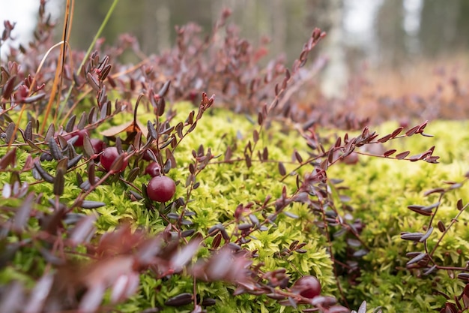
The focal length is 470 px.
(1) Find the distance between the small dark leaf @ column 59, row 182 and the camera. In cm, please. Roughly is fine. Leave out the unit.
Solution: 17
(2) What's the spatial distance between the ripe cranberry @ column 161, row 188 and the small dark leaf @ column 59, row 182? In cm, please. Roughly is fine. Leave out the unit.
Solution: 4
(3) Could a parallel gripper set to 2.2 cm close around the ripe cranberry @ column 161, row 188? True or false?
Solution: True.
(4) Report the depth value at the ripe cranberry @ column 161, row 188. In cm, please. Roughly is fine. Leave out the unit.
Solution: 20
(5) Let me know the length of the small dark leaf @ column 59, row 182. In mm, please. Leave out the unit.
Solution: 10
